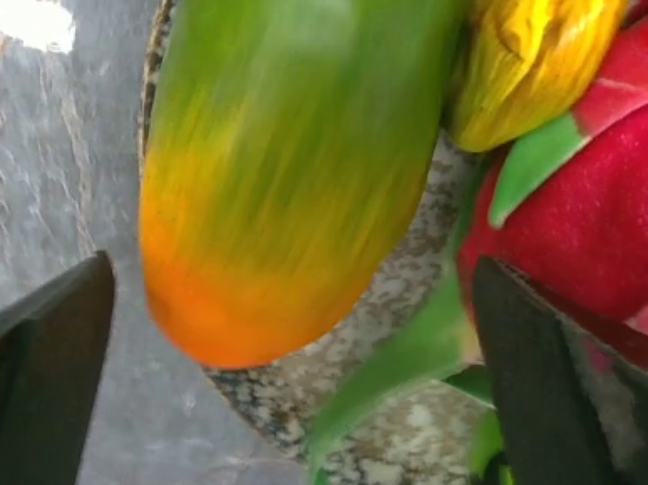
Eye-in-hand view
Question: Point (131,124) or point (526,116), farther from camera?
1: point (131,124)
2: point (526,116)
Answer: 1

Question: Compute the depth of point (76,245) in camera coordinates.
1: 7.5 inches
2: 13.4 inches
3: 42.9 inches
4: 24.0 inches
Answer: 1

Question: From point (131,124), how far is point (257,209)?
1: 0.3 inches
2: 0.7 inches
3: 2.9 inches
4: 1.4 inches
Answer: 3

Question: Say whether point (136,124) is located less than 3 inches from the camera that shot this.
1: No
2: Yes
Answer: 1

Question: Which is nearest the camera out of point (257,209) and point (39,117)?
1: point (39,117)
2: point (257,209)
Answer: 2

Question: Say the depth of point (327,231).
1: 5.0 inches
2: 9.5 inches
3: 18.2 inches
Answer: 1

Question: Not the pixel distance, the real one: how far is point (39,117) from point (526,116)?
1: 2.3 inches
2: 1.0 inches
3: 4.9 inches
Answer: 3

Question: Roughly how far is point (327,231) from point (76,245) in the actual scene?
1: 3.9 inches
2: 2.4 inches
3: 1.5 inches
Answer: 1

